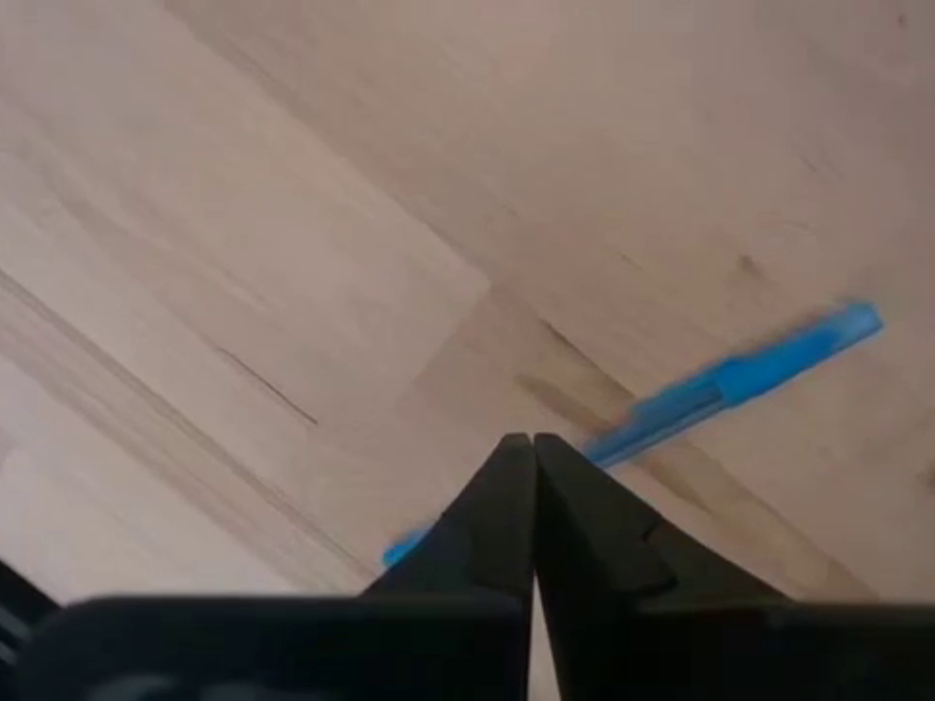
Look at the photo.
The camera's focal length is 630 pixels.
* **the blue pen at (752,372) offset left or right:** 6.3 cm right.
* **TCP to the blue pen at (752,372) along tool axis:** 5.7 cm.
